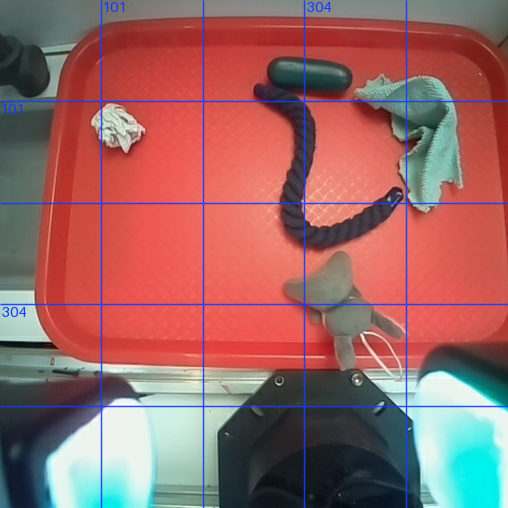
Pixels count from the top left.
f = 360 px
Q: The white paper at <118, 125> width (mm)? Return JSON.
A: {"estimate_mm": 39}
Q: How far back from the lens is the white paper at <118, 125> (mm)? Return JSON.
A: {"estimate_mm": 283}
